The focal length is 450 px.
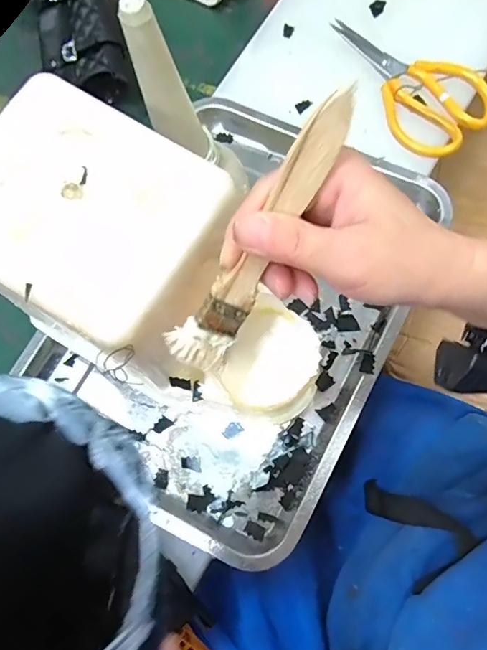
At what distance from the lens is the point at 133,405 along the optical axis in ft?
1.357

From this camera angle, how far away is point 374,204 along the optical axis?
20.5 cm

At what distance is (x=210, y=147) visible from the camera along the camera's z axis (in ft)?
1.347

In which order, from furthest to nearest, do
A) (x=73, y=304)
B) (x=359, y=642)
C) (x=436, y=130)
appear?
(x=436, y=130), (x=359, y=642), (x=73, y=304)

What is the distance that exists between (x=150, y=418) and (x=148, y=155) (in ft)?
0.710

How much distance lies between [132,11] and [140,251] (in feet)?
0.470

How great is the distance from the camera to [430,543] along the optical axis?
0.320 metres

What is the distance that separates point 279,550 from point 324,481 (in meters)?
0.065

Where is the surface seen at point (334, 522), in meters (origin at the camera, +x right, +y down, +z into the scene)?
(0.094, 0.203, 0.431)

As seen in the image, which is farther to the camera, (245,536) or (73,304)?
(245,536)

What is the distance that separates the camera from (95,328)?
264mm

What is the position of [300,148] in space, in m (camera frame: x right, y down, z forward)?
(0.024, -0.069, 0.196)

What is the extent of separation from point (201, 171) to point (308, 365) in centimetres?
15.3

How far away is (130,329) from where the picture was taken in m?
0.264

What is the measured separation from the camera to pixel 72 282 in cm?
27.3

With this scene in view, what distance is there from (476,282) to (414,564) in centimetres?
23.5

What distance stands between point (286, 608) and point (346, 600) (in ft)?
0.227

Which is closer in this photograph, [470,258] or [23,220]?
[470,258]

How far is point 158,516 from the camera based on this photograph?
13.95 inches

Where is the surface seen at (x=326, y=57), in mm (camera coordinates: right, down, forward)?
(93, -280, 532)

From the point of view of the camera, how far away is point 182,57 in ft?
2.081

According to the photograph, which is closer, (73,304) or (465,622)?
(465,622)

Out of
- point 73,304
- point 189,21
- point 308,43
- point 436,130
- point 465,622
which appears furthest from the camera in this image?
point 189,21
